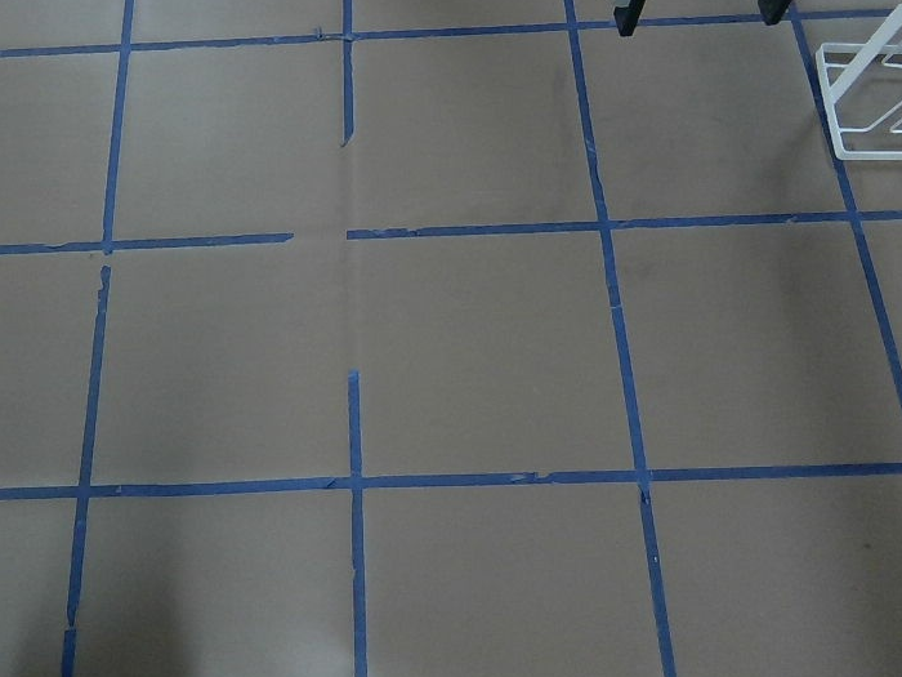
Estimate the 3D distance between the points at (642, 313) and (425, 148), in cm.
26.5
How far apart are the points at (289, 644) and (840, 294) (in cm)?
58.6
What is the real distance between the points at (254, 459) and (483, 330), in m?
0.240
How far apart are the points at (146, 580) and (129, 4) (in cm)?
61.8
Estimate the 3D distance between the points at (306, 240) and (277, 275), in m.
0.046
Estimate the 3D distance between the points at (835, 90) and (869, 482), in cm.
38.5
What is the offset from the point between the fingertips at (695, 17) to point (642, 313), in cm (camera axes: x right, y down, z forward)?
5.7, 20.7, 26.3
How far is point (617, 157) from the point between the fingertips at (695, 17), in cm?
34.0
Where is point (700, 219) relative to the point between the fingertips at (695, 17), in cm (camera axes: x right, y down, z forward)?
12.5, 11.9, 29.8
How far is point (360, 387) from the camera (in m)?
0.821
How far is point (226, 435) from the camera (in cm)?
80.8
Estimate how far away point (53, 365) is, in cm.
84.8
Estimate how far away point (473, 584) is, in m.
0.746
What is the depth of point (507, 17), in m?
0.981
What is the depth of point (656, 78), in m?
0.943
